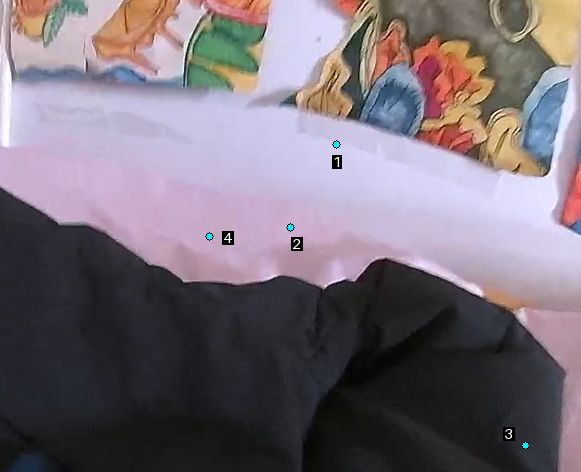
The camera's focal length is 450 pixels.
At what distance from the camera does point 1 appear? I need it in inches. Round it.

15 inches

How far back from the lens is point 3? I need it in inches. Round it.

5 inches

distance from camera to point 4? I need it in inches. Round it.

11 inches

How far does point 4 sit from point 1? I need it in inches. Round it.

6 inches

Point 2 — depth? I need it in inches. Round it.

13 inches

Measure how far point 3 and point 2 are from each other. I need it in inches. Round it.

9 inches

